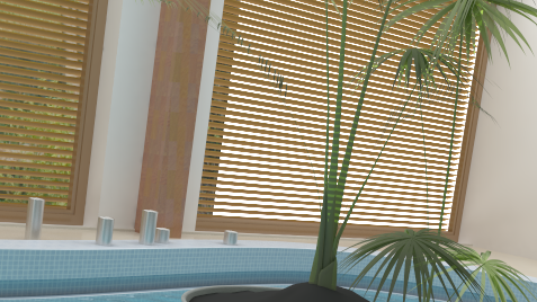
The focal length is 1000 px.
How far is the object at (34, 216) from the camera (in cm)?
734.0
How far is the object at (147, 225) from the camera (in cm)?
753.2
